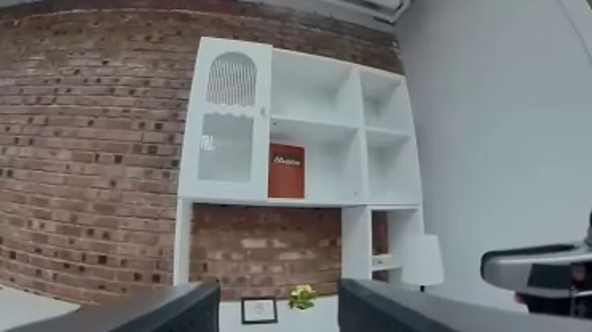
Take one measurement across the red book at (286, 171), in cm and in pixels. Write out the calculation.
Real size ≈ 22.9 cm
Opposite edges: (286, 146), (286, 197)
Size in the image = 197 - 146 = 51 px
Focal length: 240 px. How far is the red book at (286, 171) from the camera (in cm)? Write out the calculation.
Distance from the camera = focal length · real size / size in the image = 240 · 22.9 / 51 = 107.8 cm
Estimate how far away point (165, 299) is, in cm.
8.5
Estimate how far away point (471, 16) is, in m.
1.04
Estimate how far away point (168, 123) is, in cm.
113.3
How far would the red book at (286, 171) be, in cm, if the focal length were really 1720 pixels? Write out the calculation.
Distance from the camera = focal length · real size / size in the image = 1720 · 22.9 / 51 = 772.3 cm
